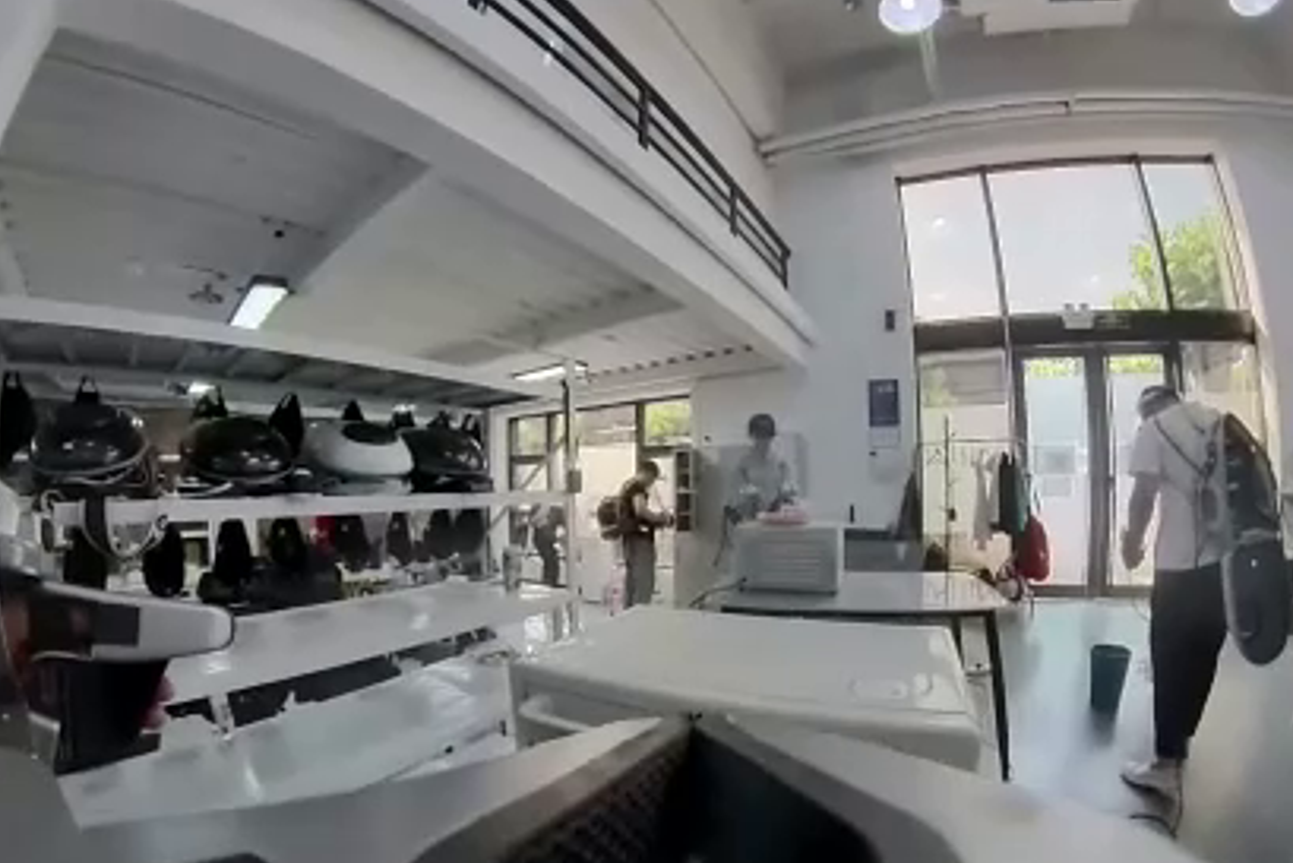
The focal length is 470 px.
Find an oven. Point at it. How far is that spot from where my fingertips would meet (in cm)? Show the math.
Where the fingertips would meet: at (670, 710), depth ≈ 10.7 cm
Oven: at (788, 557), depth ≈ 191.4 cm
Forward = object depth - fingertip depth = 191.4 - 10.7 = 180.7 cm
Right of the fingertips ≈ 36.8 cm
Down from the fingertips ≈ 23.8 cm
Straight-line distance = sqrt(forward^2 + right^2 + down^2) = sqrt(180.7^2 + 36.8^2 + 23.8^2) = 185.9 cm
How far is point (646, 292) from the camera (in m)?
3.448
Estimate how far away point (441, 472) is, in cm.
149.9
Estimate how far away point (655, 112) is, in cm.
286.4
